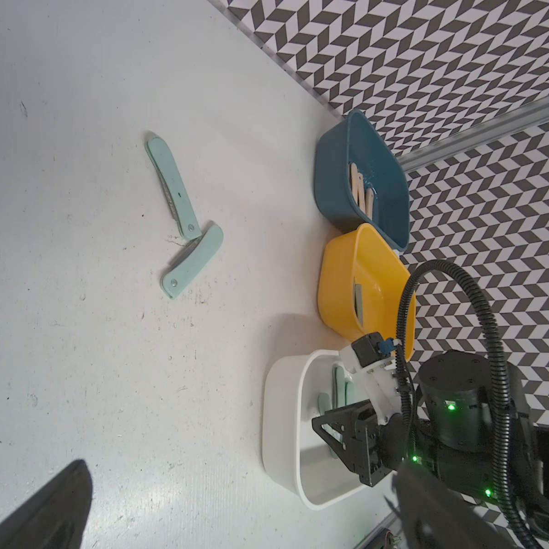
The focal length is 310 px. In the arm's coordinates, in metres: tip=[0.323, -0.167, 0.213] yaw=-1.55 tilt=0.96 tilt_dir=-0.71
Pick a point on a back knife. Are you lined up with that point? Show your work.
Back knife: pixel (173, 188)
Where the gripper would land if lowered straight down: (53, 402)
Gap right in the image ≈ 0.089 m
Gap up in the image ≈ 0.191 m
Image right, in the arm's axes = (cos(yaw), sin(yaw)) = (cos(-1.55), sin(-1.55)) = (0.021, -1.000)
Image up, in the arm's axes = (-sin(yaw), cos(yaw)) = (1.000, 0.021)
Move = gap right × image right + gap up × image up = 0.089 × (0.021, -1.000) + 0.191 × (1.000, 0.021) = (0.193, -0.085) m
Goal = tip + move = (0.323, -0.167) + (0.193, -0.085) = (0.516, -0.252) m
Length of the move = √(0.193² + (-0.085)²) = 0.211 m
Lined up (within 0.02 m)? 0.211 ≥ 0.02, so no
